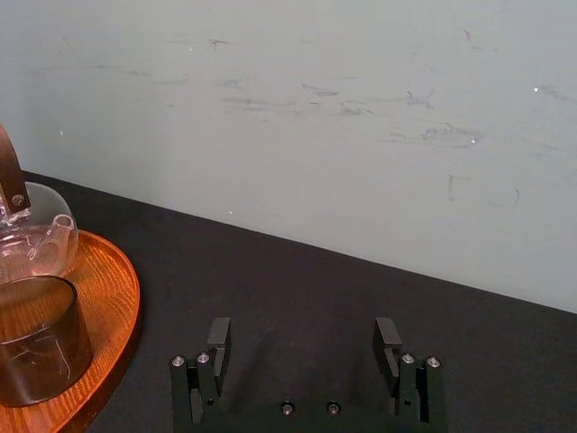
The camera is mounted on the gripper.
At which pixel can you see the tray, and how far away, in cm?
(109, 299), 32.7 centimeters

